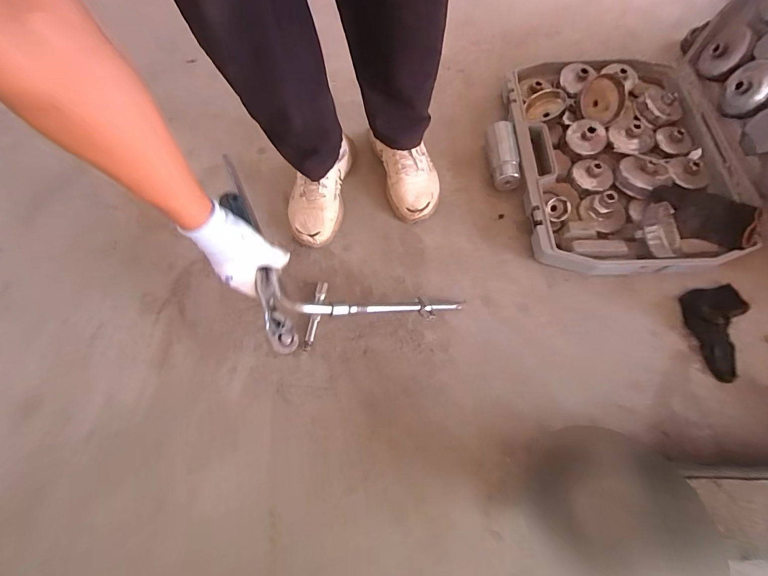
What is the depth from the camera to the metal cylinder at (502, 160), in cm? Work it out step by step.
Edges: (497, 121), (509, 191)
True size across the line of sight: about 14.0 cm
Size in pixels = sqrt((509 - 497)^2 + (191 - 121)^2) = 71 px
Focal length: about 360 px
Distance = focal length * true size / size in pixels = 360 * 14.0 / 71 = 71.0 cm
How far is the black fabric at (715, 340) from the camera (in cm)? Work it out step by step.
Edges: (686, 291), (733, 381)
True size across the line of sight: about 16.3 cm
Size in pixels = sqrt((733 - 686)^2 + (381 - 291)^2) = 102 px
Distance = focal length * true size / size in pixels = 360 * 16.3 / 102 = 57.5 cm
